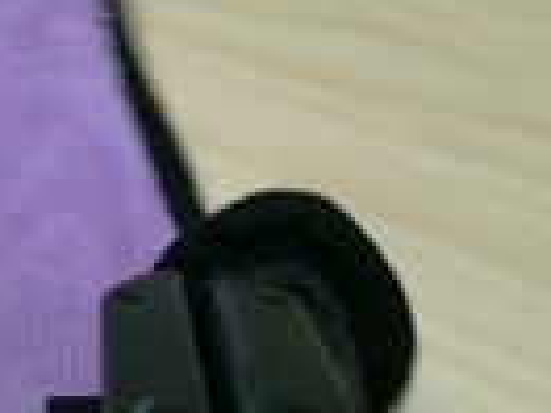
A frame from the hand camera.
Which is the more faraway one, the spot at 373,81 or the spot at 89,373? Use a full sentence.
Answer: Measured from the camera, the farther of the spot at 373,81 and the spot at 89,373 is the spot at 373,81.
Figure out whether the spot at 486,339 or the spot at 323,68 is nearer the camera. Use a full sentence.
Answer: Depth-wise, of the spot at 323,68 and the spot at 486,339, the nearer is the spot at 486,339.
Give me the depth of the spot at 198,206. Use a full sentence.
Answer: The spot at 198,206 lies at roughly 20 cm from the camera.
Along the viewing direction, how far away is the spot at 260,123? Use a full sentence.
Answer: The distance from the camera to the spot at 260,123 comes out to 22 cm.
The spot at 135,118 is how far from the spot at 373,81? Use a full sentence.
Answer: The segment joining the spot at 373,81 and the spot at 135,118 has a length of 6 cm.
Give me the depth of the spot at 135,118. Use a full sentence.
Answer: The camera depth at the spot at 135,118 is 21 cm.
